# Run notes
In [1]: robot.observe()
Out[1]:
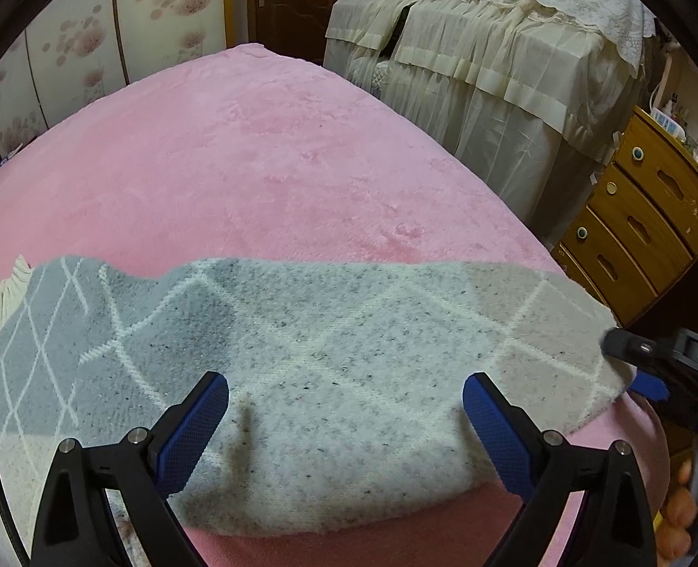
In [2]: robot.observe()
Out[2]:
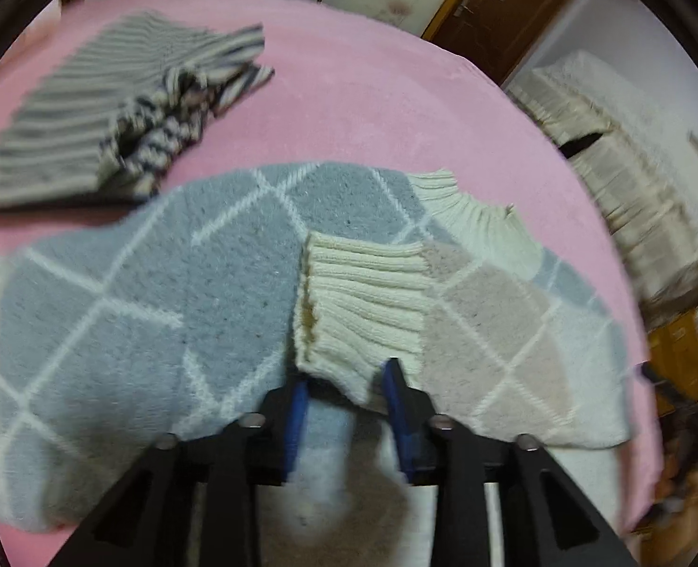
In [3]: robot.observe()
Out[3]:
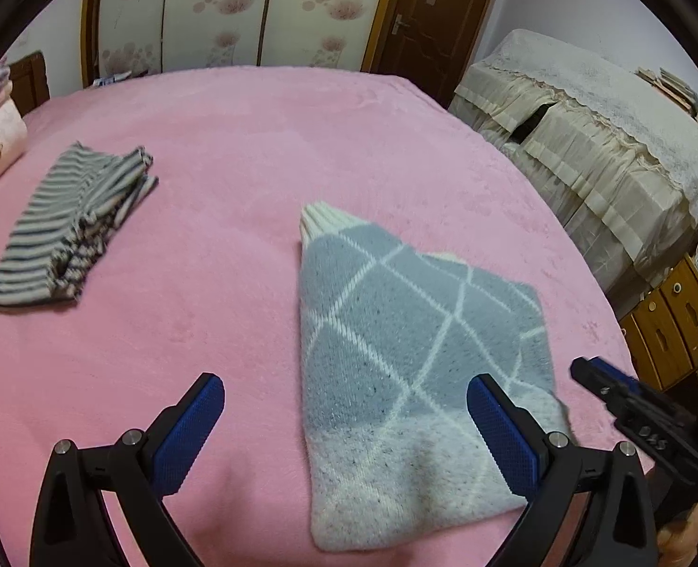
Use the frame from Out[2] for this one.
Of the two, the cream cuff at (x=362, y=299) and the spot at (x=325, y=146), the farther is the spot at (x=325, y=146).
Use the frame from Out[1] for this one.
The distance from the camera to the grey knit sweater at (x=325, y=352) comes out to 155 mm.
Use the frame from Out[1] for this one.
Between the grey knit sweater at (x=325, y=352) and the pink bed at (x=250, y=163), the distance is 203 mm.
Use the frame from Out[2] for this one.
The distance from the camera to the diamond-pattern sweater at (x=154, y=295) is 102 mm.
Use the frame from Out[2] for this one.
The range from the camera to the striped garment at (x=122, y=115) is 98 mm.
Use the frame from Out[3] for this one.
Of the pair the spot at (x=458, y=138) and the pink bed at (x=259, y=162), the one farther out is the spot at (x=458, y=138).
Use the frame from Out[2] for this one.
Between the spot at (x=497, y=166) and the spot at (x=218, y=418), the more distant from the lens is the spot at (x=497, y=166).
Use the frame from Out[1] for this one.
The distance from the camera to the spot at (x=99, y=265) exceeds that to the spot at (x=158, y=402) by 39 mm.
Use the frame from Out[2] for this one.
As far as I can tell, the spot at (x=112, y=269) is 99 mm from the camera.
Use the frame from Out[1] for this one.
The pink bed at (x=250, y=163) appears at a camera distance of 256 mm.
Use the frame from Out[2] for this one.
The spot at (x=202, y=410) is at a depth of 92 mm.
